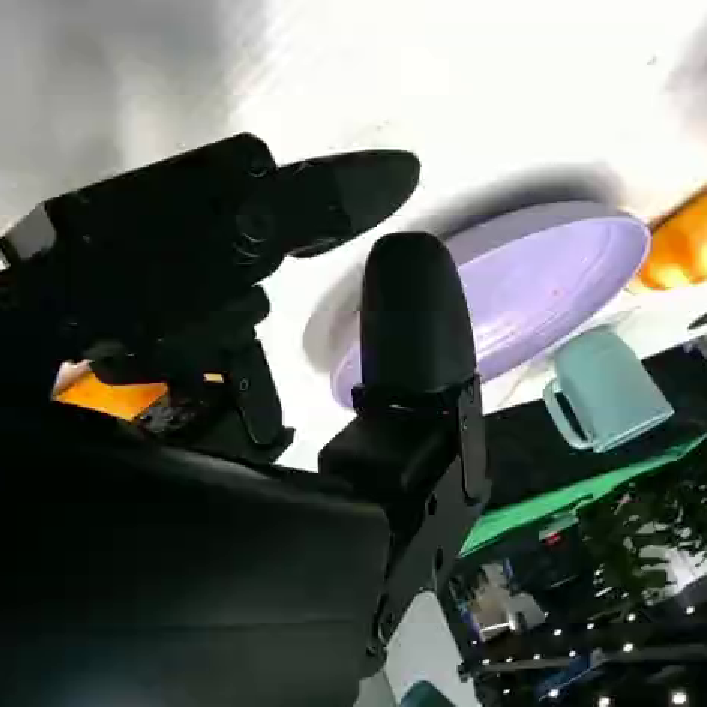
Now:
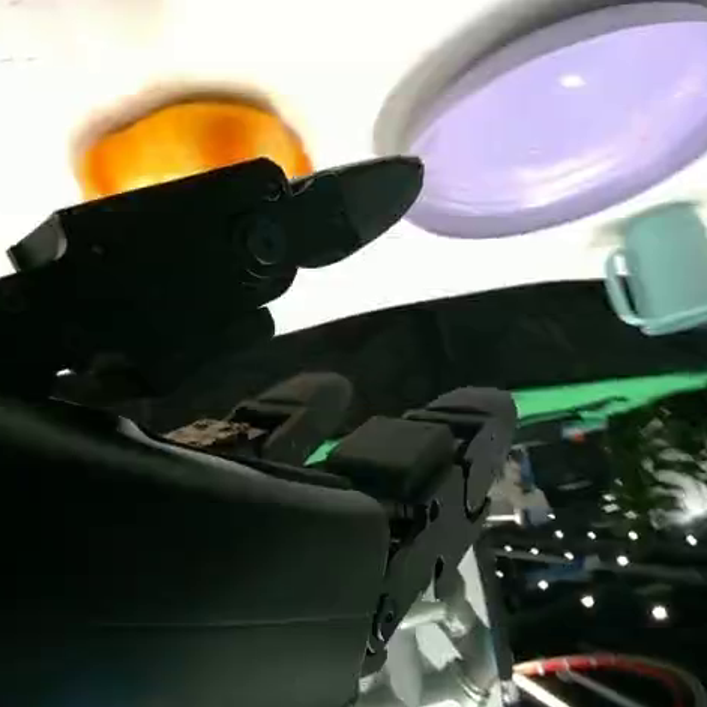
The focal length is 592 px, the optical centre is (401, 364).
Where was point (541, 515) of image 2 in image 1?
[535, 617]
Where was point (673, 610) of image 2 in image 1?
[691, 692]
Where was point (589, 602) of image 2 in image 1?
[605, 703]
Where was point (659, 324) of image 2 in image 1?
[605, 444]
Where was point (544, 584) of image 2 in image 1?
[554, 692]
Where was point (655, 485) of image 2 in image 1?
[640, 563]
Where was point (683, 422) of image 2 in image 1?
[651, 494]
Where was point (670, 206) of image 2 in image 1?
[590, 331]
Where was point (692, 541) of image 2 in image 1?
[690, 610]
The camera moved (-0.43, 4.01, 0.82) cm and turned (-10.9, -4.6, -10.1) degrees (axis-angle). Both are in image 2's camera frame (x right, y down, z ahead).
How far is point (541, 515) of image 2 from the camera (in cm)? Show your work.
In image 1: (535, 617)
Lens distortion: small
Without the rotation = (535, 617) rotated by (10.9, 4.6, 10.1) degrees = (540, 518)
Disparity in y = 518 - 515 = 3 px, too small to triangulate
Depth by eye ≈ 469.7 cm
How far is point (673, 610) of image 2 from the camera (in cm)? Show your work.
In image 1: (691, 692)
Lens distortion: small
Without the rotation = (691, 692) rotated by (10.9, 4.6, 10.1) degrees = (673, 613)
Disparity in y = 613 - 610 = 3 px, too small to triangulate
Depth by eye ≈ 419.7 cm
